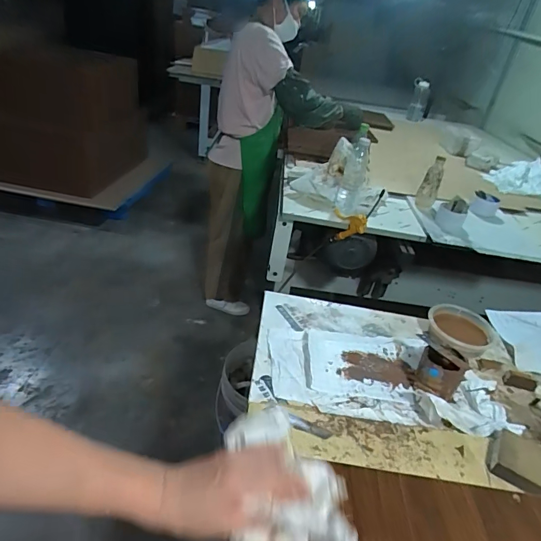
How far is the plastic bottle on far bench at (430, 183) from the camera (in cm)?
132.8
